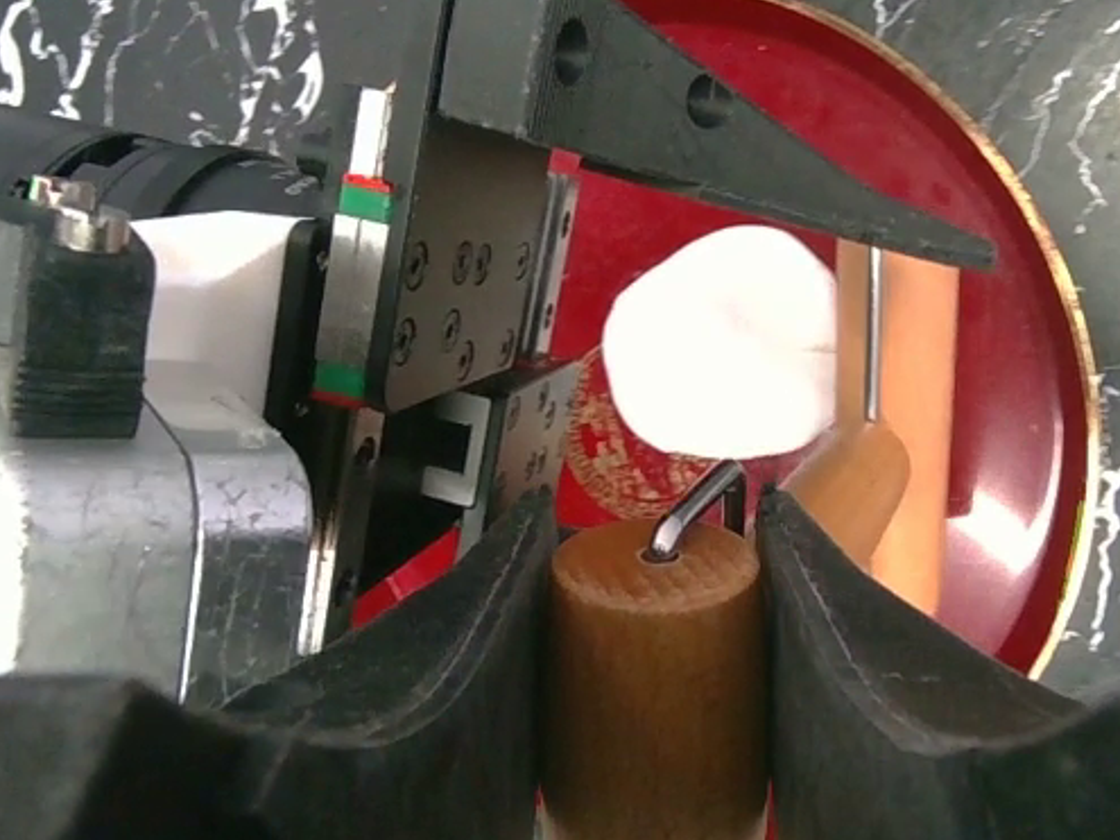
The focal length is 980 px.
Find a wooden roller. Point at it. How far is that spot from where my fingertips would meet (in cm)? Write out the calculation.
Where the fingertips would meet: pixel (619, 500), depth ≈ 14.9 cm
Wooden roller: pixel (659, 666), depth ≈ 11.1 cm
Ahead = object depth - fingertip depth = 11.1 - 14.9 = -3.8 cm
Right of the fingertips ≈ 0.6 cm
Down from the fingertips ≈ 1.4 cm
Total distance = √(ahead² + right² + down²) = √((-3.8)² + 0.6² + 1.4²) = 4.1 cm
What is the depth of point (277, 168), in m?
0.17
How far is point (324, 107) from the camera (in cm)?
39.5
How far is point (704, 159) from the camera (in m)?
0.15
